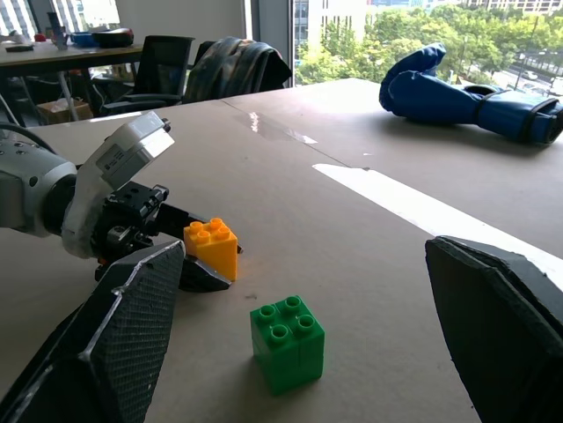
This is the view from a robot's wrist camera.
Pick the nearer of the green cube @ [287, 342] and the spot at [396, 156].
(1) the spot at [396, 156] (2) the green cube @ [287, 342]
2
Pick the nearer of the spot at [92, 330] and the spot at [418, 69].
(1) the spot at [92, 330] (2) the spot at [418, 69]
1
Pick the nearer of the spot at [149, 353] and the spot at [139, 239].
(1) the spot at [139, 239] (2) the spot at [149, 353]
2
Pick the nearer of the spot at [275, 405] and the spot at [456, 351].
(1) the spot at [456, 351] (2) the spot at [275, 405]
1
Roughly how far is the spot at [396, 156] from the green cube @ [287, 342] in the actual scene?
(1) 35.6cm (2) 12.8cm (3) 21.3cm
1
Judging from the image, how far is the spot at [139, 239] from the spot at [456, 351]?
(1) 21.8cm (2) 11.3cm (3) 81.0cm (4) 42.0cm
1
